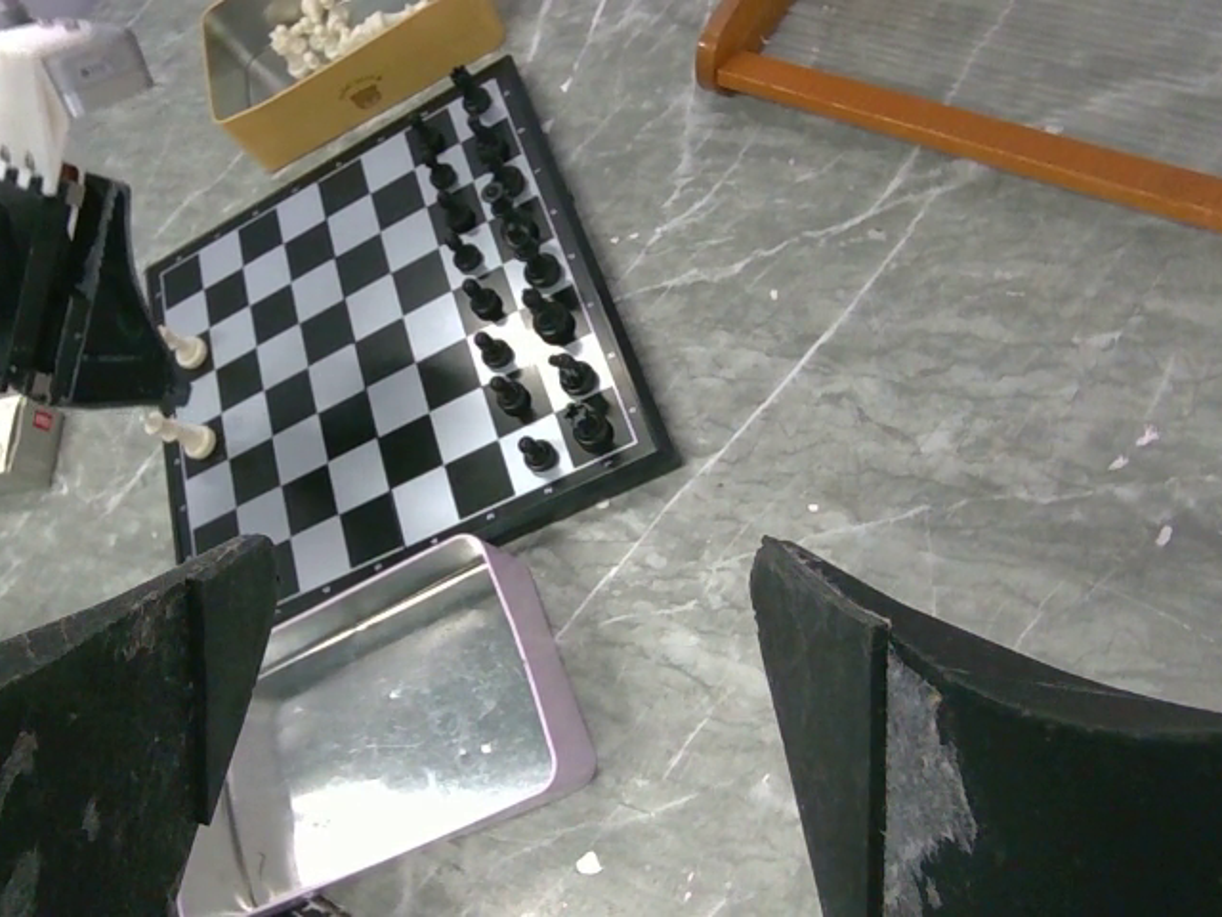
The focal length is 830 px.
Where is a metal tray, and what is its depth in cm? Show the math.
Pixel: (413, 734)
Opposite edges: (305, 616), (399, 854)
Size in pixels = √((399 - 305)² + (854 - 616)²) = 256 px
Actual size ≈ 12.0 cm
Distance = focal length · actual size / size in pixels = 830 · 12.0 / 256 = 38.9 cm
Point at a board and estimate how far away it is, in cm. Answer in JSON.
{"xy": [363, 467], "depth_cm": 43.9}
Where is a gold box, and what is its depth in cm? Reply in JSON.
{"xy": [283, 115], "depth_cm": 52.2}
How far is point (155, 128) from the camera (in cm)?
63.2
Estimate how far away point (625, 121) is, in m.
0.47
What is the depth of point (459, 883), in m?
0.37
